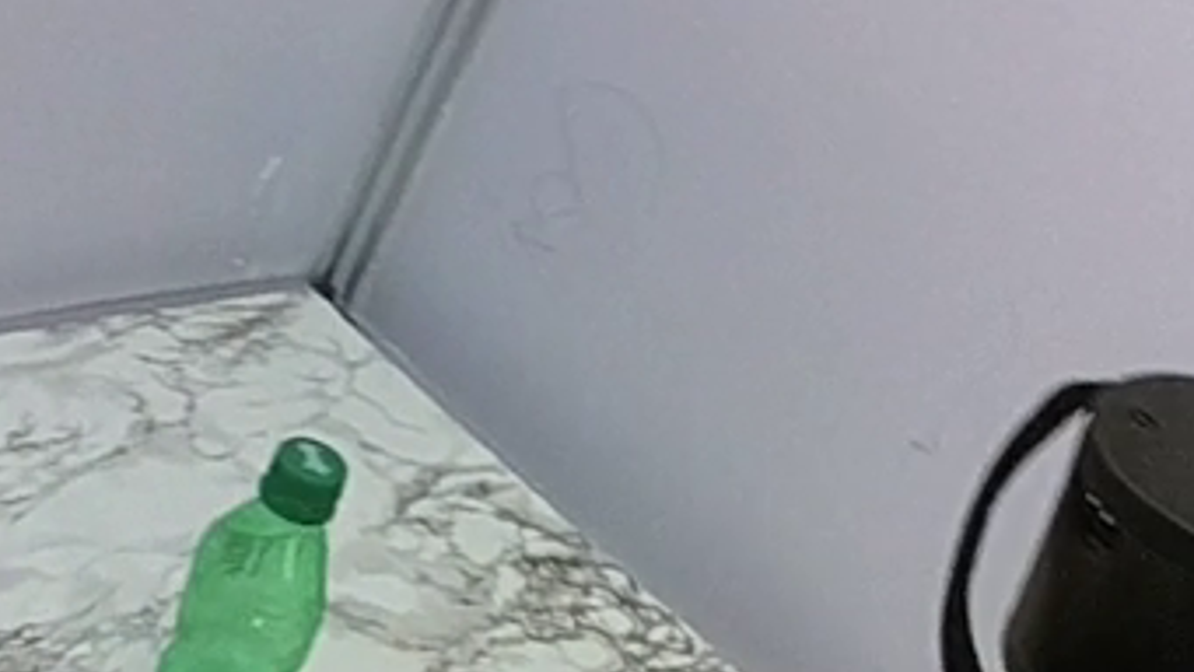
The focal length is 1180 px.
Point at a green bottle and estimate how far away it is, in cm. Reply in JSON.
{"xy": [239, 631], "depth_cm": 45.1}
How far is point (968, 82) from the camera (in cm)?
66.6
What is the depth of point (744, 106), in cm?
74.8
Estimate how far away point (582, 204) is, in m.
0.827
